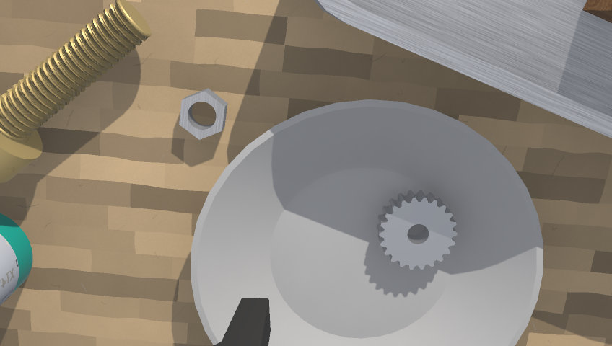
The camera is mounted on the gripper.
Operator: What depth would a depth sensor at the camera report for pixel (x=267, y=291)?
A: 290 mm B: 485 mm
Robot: A
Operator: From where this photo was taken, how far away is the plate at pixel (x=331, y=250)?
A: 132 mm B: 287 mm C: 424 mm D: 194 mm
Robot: B
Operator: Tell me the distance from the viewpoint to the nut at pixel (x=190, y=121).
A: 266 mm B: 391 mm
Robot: A
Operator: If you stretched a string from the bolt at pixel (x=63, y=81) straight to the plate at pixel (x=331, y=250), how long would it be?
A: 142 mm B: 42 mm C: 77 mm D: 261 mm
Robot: A
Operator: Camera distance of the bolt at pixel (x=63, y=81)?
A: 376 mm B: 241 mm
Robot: B
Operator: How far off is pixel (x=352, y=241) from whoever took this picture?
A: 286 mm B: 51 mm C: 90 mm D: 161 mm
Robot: A
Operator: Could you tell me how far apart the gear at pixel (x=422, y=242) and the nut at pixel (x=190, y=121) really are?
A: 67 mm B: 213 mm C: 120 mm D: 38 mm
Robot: C
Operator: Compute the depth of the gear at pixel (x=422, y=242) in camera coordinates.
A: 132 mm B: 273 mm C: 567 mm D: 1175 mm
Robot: B
